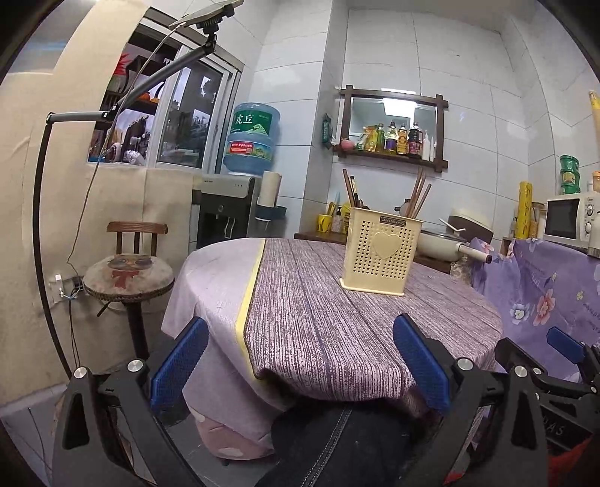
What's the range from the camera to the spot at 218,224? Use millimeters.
The spot at 218,224 sits about 1123 mm away.
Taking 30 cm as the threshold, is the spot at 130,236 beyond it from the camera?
yes
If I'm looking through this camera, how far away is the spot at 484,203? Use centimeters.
I'd estimate 113.2 cm.
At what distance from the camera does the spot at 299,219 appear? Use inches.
The spot at 299,219 sits about 48.7 in away.
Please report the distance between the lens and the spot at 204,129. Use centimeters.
It's about 111.6 cm away.
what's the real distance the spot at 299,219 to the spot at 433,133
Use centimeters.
The distance is about 108.9 cm.
